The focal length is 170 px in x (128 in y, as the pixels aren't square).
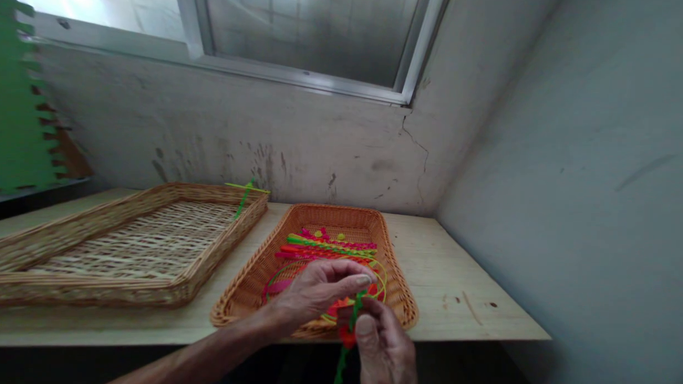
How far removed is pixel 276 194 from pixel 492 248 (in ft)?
2.739

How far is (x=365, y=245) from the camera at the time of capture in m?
0.493

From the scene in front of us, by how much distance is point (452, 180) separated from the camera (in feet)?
2.201

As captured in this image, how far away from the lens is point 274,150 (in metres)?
0.631

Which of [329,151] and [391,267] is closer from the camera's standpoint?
[391,267]

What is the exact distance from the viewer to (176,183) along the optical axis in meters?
0.612

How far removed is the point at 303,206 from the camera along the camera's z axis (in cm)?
58.9

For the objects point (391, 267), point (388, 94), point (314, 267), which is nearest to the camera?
point (314, 267)

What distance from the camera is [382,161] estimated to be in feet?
2.148

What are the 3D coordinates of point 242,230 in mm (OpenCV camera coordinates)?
(-265, 138, 499)

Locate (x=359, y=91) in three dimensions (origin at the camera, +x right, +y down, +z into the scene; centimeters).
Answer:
(6.4, -44.8, 56.8)

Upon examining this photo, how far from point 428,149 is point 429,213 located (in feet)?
1.340

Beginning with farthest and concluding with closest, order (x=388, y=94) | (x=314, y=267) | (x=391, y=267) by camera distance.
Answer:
(x=388, y=94) → (x=391, y=267) → (x=314, y=267)

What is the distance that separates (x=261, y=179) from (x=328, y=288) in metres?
0.620

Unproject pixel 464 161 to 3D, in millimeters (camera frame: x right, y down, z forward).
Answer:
(478, -155, 622)

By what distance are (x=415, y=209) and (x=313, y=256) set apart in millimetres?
572

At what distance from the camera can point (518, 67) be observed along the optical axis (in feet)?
1.459

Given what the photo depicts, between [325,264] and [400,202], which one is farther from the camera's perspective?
[400,202]

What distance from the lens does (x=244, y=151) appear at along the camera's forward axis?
635 millimetres

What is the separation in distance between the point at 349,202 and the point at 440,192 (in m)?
0.408

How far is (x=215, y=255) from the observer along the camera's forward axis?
397 millimetres

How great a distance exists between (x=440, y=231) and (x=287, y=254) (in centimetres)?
56.3

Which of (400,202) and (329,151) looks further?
(400,202)
